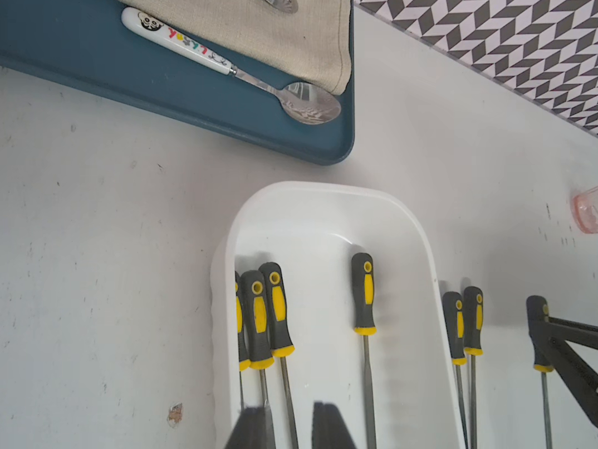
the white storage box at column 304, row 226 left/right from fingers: 1.4 in right
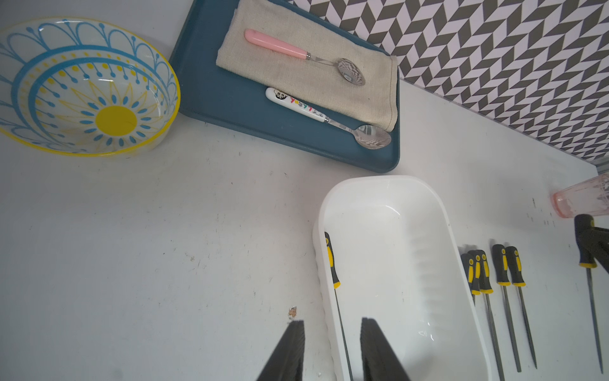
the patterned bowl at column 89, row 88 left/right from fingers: 9.4 in left
